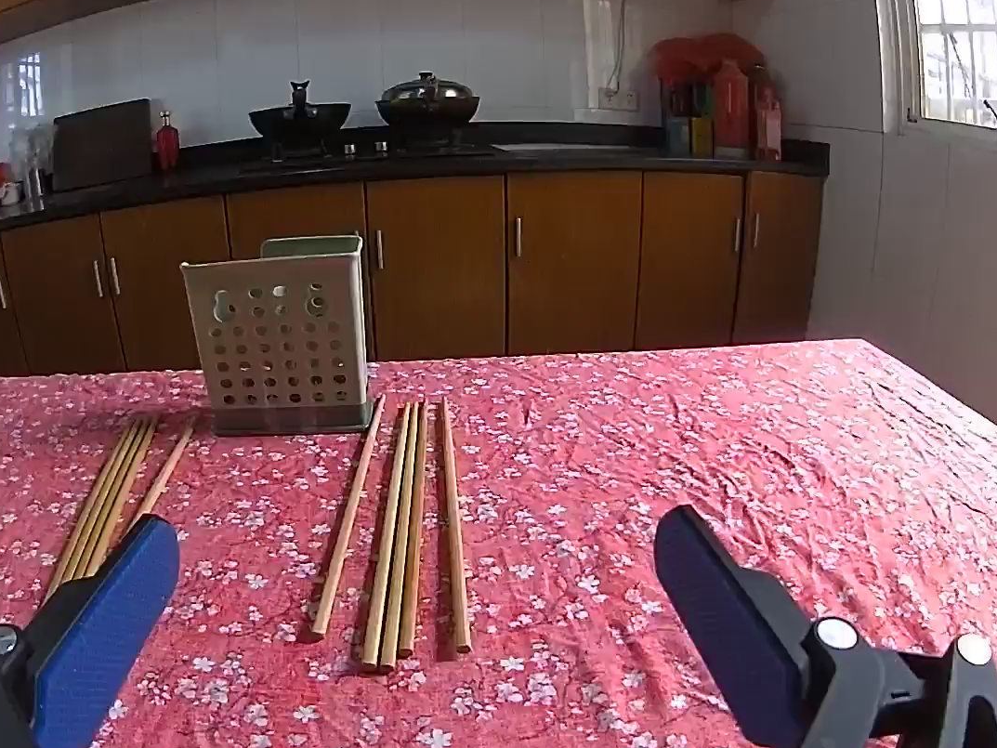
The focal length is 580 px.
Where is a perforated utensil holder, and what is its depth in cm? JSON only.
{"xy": [282, 345], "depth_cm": 42.9}
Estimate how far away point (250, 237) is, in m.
1.516
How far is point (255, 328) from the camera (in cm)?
42.2
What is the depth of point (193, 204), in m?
1.463
